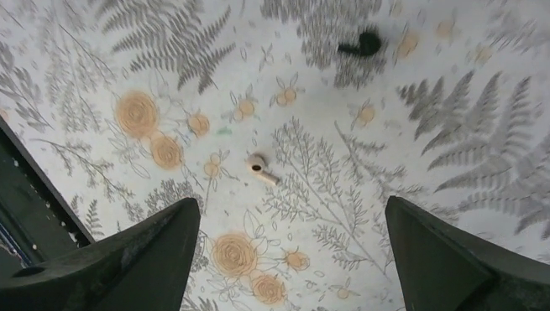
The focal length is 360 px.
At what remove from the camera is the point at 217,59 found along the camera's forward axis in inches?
11.53

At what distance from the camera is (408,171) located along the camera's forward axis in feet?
0.890

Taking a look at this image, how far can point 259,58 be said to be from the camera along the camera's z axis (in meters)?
0.285

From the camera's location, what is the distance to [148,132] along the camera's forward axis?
1.040 ft

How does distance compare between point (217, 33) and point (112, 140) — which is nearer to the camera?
point (217, 33)

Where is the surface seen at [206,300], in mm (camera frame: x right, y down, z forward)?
(-61, 132, 331)

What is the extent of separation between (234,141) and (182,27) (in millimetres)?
100

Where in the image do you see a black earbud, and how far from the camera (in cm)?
(361, 44), 25.8 cm

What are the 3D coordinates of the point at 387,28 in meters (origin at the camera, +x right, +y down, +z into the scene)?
(0.082, -0.092, 0.259)

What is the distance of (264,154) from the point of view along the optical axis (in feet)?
0.970

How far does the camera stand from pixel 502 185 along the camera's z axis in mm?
257

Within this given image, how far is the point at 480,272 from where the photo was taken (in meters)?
0.071

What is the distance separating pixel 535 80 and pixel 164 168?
29.4cm

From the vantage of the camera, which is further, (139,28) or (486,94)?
(139,28)

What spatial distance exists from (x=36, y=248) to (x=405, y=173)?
0.356 m

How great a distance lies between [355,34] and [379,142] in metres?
0.082

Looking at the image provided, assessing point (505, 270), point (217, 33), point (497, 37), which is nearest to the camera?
point (505, 270)

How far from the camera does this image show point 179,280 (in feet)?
0.408
